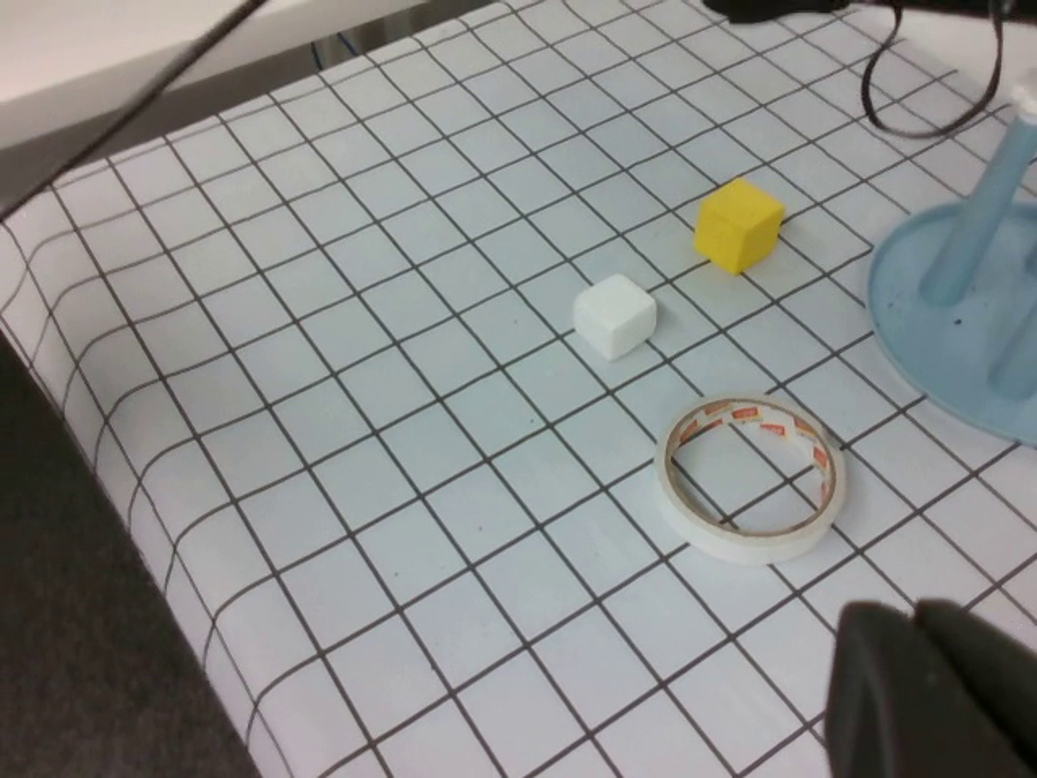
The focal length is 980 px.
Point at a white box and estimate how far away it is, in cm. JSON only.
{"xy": [613, 312], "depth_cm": 53.0}
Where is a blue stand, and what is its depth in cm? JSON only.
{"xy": [951, 284], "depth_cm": 55.1}
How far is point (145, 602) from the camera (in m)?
1.265
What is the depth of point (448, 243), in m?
0.604
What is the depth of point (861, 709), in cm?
10.1
